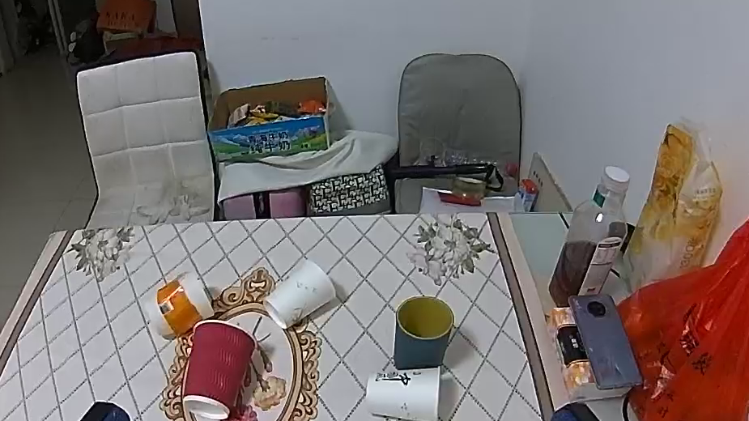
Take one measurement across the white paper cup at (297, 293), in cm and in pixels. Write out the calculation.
Real size ≈ 10.1 cm
Edges: (267, 314), (327, 273)
Size in the image = √((327 − 267)² + (314 − 273)²) = 73 px
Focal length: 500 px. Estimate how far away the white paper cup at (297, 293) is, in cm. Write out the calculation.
Depth = focal length × real size / size in the image = 500 × 10.1 / 73 = 69.2 cm
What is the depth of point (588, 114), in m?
1.015
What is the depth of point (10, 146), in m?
2.674
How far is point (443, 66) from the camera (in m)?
1.391
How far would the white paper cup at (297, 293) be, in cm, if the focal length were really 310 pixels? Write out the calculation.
Depth = focal length × real size / size in the image = 310 × 10.1 / 73 = 42.9 cm
